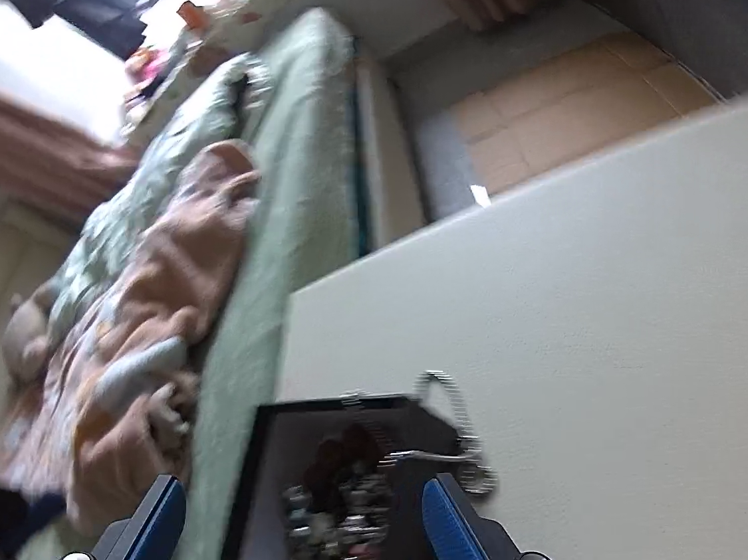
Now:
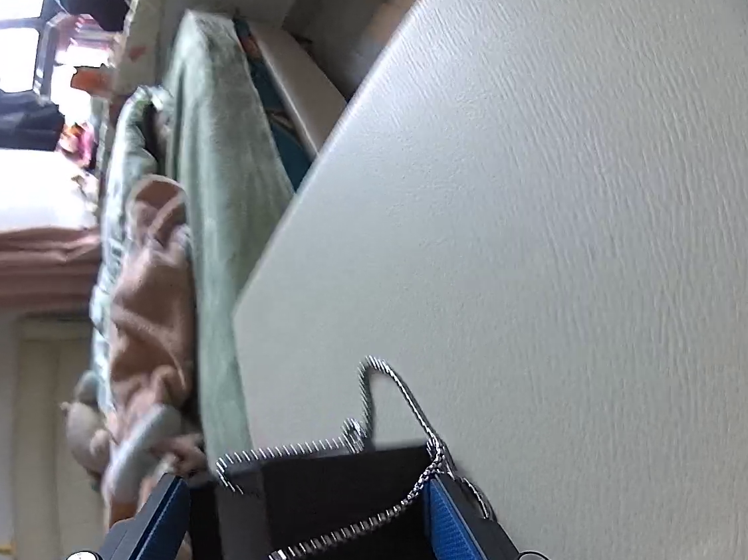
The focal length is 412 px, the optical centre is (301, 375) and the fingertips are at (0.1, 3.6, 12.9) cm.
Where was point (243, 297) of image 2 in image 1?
[307, 287]
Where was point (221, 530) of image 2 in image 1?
[264, 452]
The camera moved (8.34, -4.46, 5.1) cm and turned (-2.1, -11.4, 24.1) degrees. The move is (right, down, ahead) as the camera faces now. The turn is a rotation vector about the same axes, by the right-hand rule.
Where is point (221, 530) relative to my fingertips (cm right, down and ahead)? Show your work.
Same point in image 1: (264, 452)
Lens distortion: small
Corrected for the turn = (264, 452) rotated by (2.1, 11.4, -24.1) degrees = (376, 429)
Shift in x = 376 − 221 = 155 px
Pixels from centre = 376 − 301 = 75 px
Depth = (focal length × move right − pixels from centre × move ahead) ÷ shift = (412 × 8.34 − 75 × 5.1) ÷ 155 = (3436.08 − 382.5) ÷ 155 = 3053.58 ÷ 155 = 19.7 cm
Right of the camera ≈ -4.1 cm
Down from the camera ≈ 7.9 cm
From the fingertips = (right, down, depth) − fingertips = (-4.1, 7.9, 19.7) − (0.1, 3.6, 12.9) = (-4.2, 4.3, 6.8) cm
Between the fingers? no
